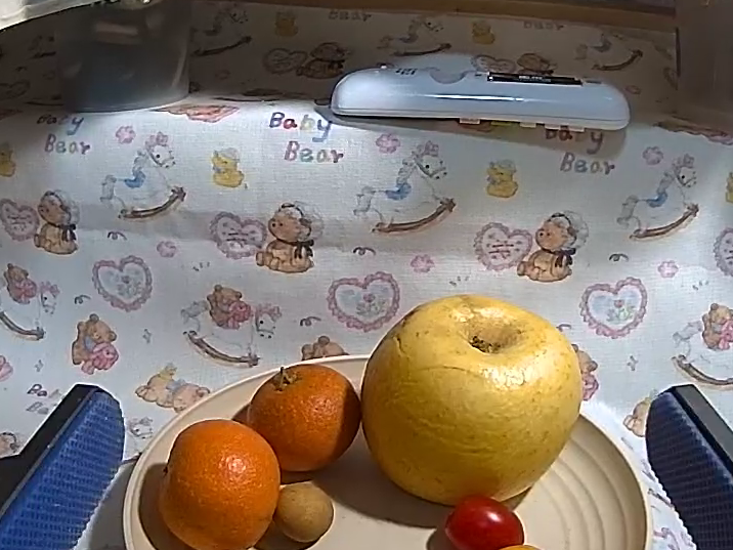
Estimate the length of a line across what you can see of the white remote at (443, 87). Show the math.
True span ≈ 13.4 cm
Edges: (338, 82), (624, 98)
Apparent span = √((624 - 338)² + (98 - 82)²) = 286 px
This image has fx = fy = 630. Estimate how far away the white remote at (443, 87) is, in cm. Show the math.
Distance from the camera = focal length × true span / apparent span = 630 × 13.4 / 286 = 29.5 cm
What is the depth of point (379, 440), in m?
0.231
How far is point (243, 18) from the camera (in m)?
0.405
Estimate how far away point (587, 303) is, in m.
0.316
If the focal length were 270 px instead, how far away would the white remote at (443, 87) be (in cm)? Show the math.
Distance from the camera = focal length × true span / apparent span = 270 × 13.4 / 286 = 12.7 cm
